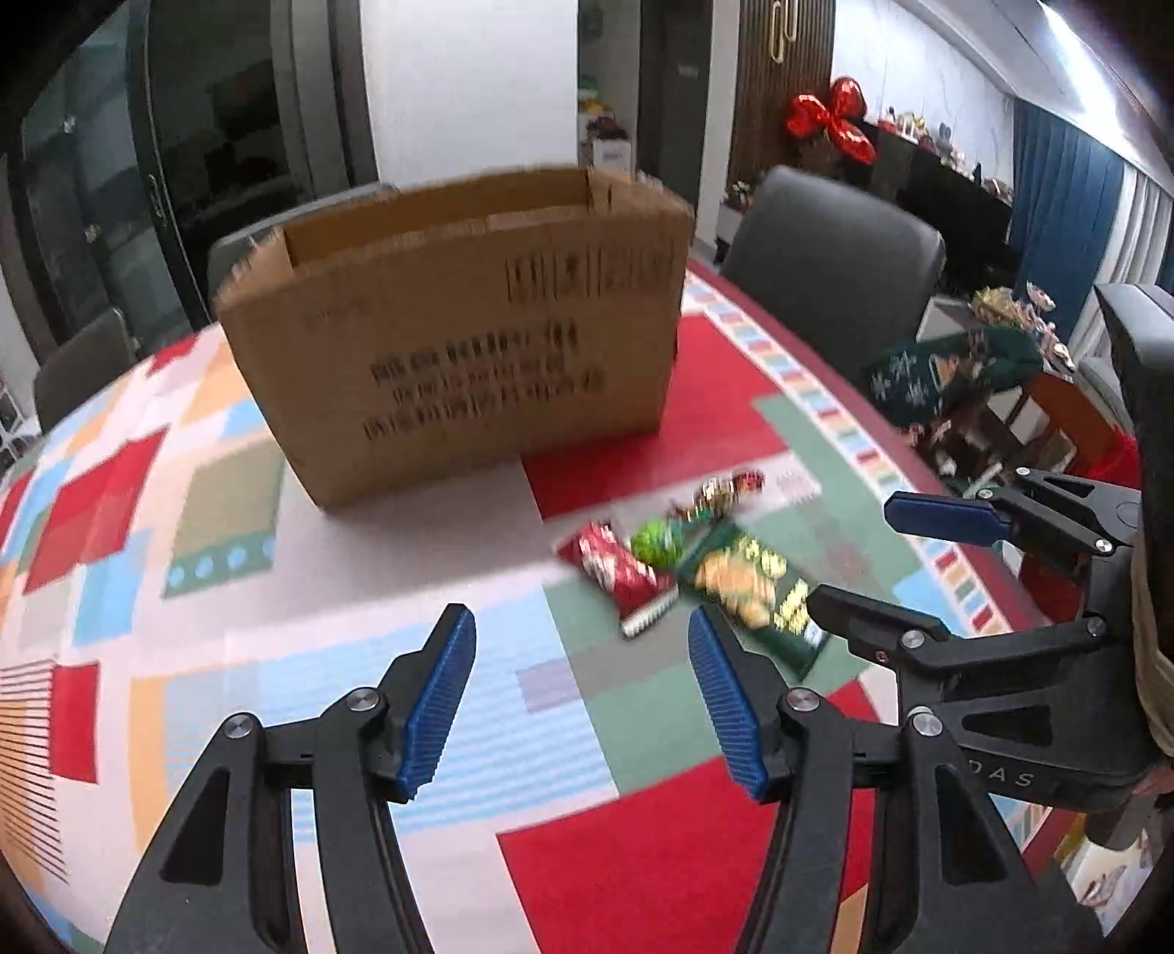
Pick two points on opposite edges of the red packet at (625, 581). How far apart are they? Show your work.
Actual size: about 6.0 cm
Endpoints: (580, 527), (657, 620)
Size in pixels = sqrt((657 - 580)^2 + (620 - 527)^2) = 121 px
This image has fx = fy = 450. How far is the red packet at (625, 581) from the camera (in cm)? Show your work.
Depth = focal length * actual size / size in pixels = 450 * 6.0 / 121 = 22.3 cm
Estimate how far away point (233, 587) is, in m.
0.218
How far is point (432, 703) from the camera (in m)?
0.081
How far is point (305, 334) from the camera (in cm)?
16.6
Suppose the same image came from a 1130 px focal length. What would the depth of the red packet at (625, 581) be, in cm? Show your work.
Depth = focal length * actual size / size in pixels = 1130 * 6.0 / 121 = 56.0 cm
